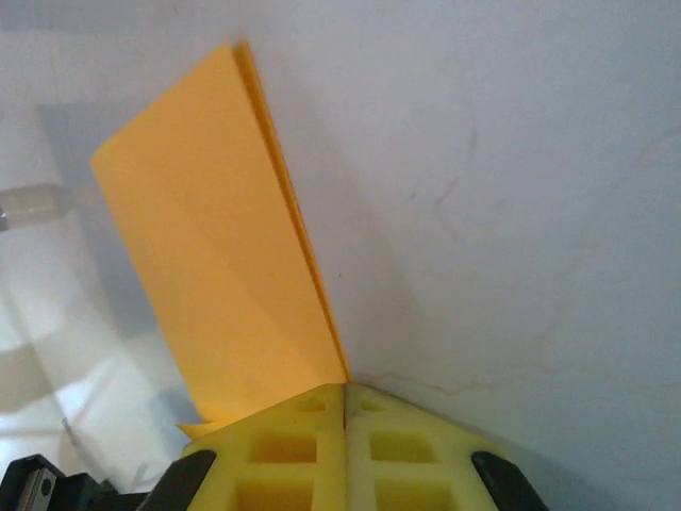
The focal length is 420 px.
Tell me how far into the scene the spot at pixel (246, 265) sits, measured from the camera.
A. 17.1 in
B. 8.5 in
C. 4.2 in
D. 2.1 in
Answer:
C.
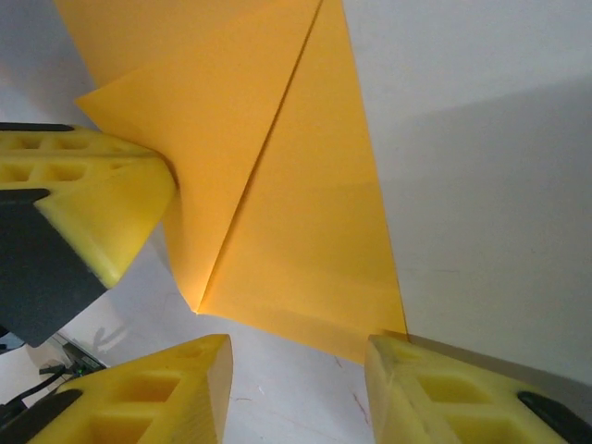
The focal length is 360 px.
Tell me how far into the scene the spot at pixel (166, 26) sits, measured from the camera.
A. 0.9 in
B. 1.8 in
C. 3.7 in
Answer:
C.
